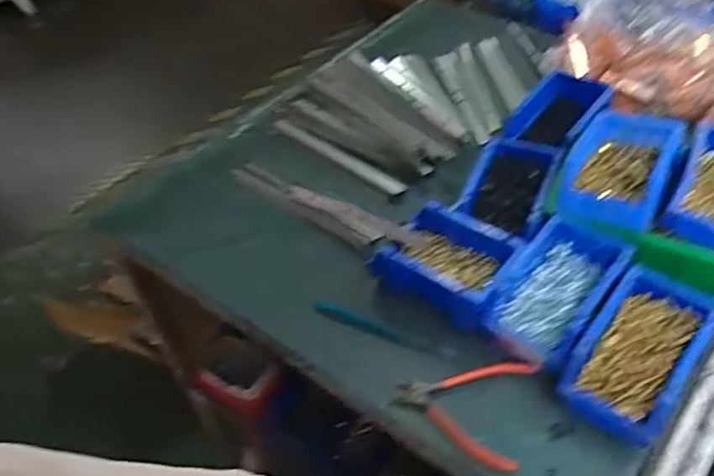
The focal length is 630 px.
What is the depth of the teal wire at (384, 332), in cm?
73.3
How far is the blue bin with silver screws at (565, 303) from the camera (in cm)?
70.2
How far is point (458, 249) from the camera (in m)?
0.703
